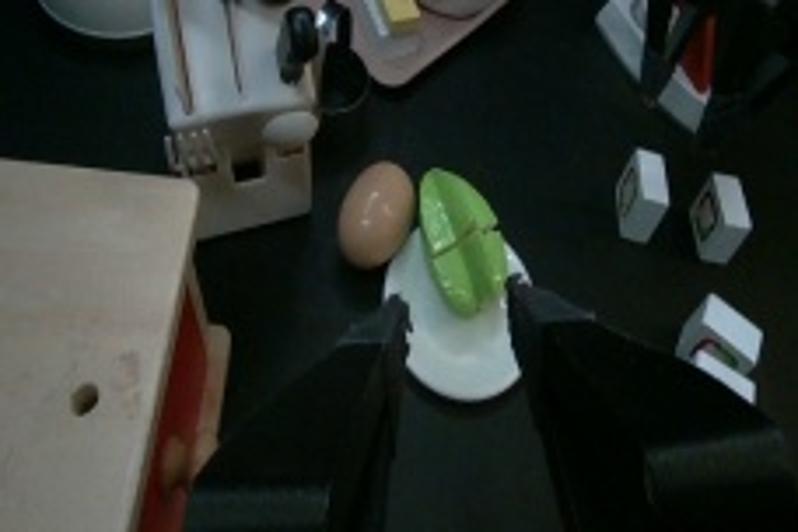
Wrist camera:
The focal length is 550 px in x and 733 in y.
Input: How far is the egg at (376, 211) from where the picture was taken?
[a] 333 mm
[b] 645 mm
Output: [a]
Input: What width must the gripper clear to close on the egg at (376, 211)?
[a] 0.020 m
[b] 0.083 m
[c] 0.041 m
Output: [c]
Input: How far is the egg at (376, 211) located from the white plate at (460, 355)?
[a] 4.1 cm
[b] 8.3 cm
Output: [b]
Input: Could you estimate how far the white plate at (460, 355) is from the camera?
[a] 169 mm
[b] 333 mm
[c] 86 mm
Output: [b]
